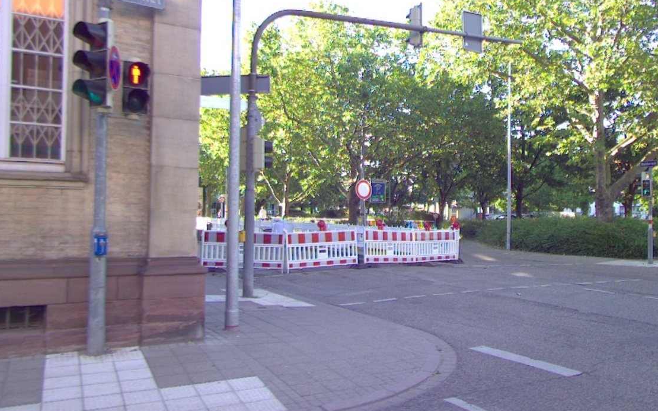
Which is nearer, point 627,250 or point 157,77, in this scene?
point 157,77

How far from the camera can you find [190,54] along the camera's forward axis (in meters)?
6.83

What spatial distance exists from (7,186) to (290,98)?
109 ft

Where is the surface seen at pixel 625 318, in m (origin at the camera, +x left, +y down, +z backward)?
(-4.27, 1.56, -8.16)

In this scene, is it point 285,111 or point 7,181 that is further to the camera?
point 285,111

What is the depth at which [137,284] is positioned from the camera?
6.51 m

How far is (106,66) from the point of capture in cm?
571

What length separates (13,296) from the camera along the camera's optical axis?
6.02 m

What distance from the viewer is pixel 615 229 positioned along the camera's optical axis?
21.9 metres

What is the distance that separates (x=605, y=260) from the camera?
19499 mm

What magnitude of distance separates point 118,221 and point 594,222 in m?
20.6

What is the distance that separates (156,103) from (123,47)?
2.21 feet

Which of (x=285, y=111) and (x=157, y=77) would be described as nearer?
(x=157, y=77)

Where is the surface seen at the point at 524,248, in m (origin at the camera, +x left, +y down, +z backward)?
(-8.37, 1.77, -24.47)

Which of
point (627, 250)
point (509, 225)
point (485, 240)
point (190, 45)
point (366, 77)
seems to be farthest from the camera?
point (366, 77)

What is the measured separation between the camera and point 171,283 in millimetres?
6657

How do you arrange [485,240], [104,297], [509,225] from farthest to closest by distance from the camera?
1. [485,240]
2. [509,225]
3. [104,297]

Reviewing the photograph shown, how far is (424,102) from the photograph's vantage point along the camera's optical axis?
33613mm

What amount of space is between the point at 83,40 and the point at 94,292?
247cm

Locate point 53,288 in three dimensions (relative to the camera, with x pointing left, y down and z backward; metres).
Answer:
(2.83, 0.82, -6.20)

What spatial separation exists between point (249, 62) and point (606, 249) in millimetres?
17049

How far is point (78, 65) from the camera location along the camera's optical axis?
6.10 meters

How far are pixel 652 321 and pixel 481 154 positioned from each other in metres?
35.7
